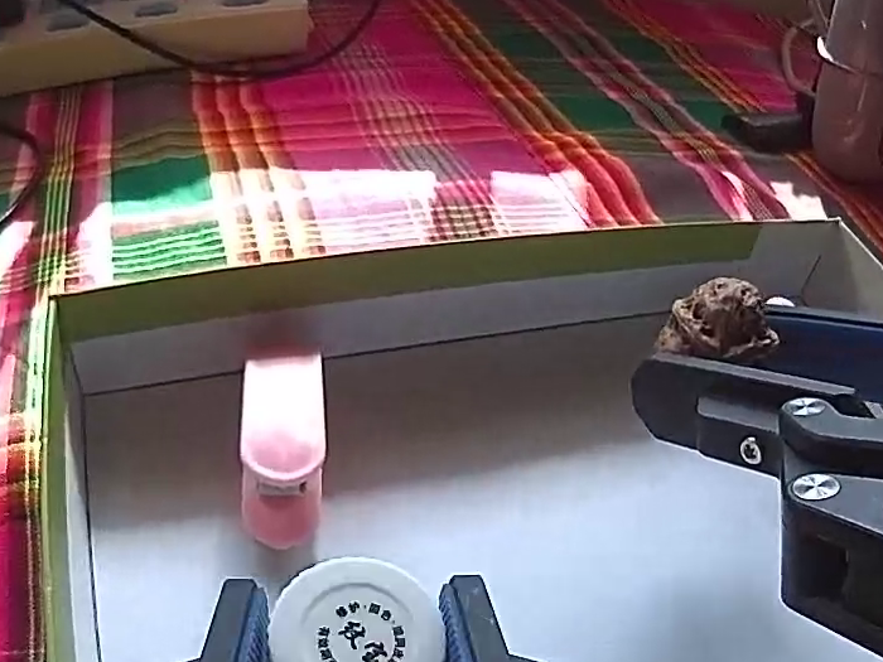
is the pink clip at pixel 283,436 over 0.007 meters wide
Yes

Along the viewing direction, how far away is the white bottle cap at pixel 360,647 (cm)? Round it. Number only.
11

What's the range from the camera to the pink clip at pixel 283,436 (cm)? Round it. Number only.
16

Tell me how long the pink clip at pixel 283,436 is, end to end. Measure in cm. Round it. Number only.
4

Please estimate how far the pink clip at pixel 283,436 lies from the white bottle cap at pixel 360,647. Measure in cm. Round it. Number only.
6

